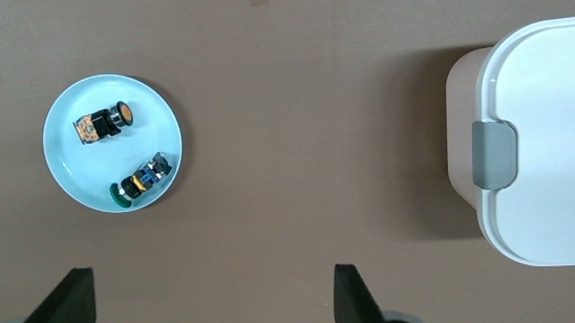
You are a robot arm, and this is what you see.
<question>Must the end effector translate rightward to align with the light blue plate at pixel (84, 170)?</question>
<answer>No</answer>
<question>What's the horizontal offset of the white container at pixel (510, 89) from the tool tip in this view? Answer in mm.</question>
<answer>Right by 254 millimetres</answer>
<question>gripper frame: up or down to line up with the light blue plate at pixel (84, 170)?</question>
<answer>Down</answer>
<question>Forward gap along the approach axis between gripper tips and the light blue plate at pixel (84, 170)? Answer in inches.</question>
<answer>Roughly 15.2 inches</answer>
